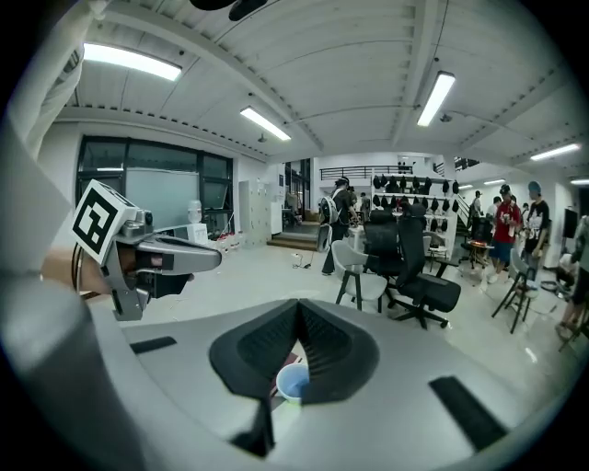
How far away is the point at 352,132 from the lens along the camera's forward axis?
2696mm

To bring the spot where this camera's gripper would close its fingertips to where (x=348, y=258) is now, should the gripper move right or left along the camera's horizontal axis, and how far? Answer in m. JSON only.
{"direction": "right", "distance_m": 0.512}

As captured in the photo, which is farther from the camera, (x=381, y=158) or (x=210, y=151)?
(x=381, y=158)

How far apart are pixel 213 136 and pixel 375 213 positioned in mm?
3715

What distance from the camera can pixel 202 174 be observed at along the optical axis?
2.801 meters

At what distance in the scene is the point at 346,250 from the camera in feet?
4.448

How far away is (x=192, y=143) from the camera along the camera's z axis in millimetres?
2290

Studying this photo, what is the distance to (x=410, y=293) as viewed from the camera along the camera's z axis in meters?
0.927

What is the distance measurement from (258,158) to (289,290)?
3845mm

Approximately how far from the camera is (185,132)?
1.971m

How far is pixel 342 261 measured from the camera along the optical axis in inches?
52.21

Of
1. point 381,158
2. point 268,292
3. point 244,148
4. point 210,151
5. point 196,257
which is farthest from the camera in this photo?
point 381,158

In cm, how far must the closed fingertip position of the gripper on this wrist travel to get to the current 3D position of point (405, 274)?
135.9

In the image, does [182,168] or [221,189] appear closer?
[182,168]

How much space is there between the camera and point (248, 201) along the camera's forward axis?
11.027ft

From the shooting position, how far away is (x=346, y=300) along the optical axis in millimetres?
1547

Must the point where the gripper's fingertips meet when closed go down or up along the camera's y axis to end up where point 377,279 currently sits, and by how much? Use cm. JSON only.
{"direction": "down", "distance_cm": 38.9}

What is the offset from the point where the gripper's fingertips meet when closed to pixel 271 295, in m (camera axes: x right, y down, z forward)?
(-0.345, 0.772, 1.598)

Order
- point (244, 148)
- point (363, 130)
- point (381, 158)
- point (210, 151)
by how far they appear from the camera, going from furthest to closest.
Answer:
point (381, 158)
point (244, 148)
point (210, 151)
point (363, 130)

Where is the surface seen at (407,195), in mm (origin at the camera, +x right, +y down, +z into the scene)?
(2230, -768, 2388)

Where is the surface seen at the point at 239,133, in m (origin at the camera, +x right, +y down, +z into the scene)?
(-1.378, -2.304, 2.689)

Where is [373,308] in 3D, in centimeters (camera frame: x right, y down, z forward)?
(83.9, 86.1, 134.8)

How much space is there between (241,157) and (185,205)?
193.8 centimetres

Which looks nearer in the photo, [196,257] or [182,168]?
[196,257]

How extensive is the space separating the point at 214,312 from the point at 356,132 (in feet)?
13.684

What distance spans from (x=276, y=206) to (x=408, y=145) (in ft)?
13.344

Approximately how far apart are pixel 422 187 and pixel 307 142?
9.232 feet
